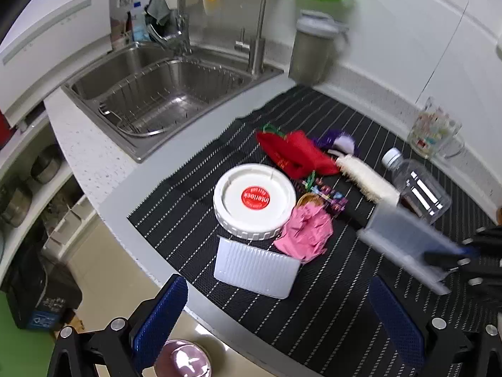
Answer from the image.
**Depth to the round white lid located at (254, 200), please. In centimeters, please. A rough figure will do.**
25 cm.

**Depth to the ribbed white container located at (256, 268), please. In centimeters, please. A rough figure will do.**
18 cm.

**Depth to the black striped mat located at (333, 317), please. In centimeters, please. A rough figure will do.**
21 cm.

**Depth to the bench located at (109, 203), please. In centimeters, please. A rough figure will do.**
23 cm.

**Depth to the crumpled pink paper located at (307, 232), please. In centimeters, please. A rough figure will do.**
22 cm.

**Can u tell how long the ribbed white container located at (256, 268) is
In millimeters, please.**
70 mm.

